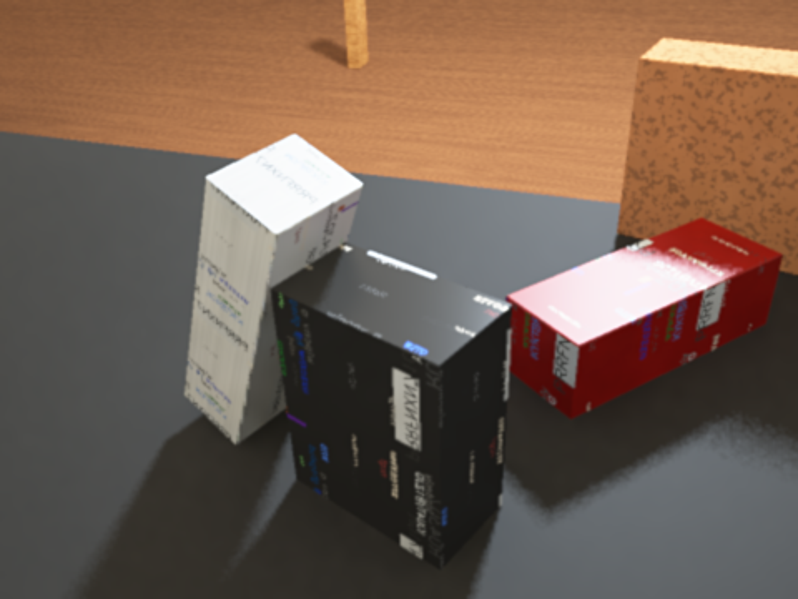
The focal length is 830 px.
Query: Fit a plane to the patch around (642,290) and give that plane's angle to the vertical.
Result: 90 deg
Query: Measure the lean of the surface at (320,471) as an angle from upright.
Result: 0 deg
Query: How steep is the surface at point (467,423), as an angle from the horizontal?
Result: 90 deg
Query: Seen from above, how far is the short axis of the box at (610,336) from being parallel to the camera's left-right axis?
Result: 58 deg
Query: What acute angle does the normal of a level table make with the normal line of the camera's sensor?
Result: 57 deg
